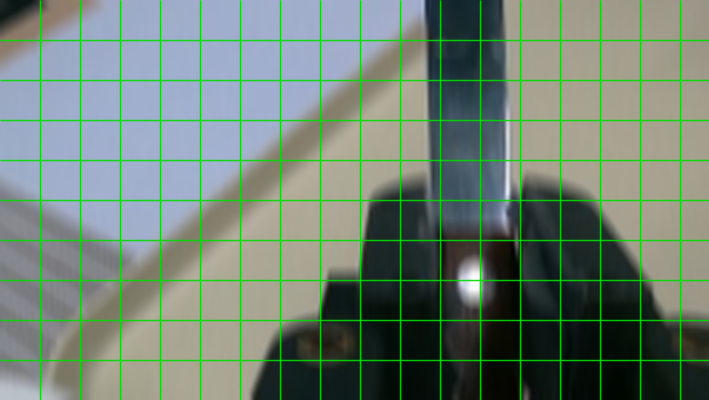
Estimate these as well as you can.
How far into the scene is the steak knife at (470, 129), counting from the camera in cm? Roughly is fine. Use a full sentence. The camera is separated from the steak knife at (470, 129) by 10 centimetres.
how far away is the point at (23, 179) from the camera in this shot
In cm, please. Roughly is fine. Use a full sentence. The distance from the camera to the point at (23, 179) is 31 centimetres.
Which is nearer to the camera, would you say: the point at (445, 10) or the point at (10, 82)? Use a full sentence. The point at (445, 10) and the point at (10, 82) differ in depth, and the closer of them is the point at (445, 10).
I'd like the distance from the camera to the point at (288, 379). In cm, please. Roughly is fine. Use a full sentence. From the lens, the point at (288, 379) is about 7 centimetres away.
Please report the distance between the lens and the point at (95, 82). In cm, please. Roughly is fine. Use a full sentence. In camera coordinates, the point at (95, 82) has a depth of 37 centimetres.
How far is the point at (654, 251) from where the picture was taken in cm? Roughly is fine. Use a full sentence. The point at (654, 251) appears at a camera distance of 20 centimetres.
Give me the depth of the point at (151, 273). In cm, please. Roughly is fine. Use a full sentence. Relative to the camera, the point at (151, 273) sits at a depth of 23 centimetres.
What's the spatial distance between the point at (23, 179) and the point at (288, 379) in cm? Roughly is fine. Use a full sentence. The 3D distance between the point at (23, 179) and the point at (288, 379) comes to 28 centimetres.
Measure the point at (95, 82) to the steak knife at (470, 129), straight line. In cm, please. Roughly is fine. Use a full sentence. The distance from the point at (95, 82) to the steak knife at (470, 129) is 31 centimetres.
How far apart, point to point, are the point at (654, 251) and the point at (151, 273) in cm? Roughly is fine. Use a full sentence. The estimated distance from the point at (151, 273) to the point at (654, 251) is 16 centimetres.
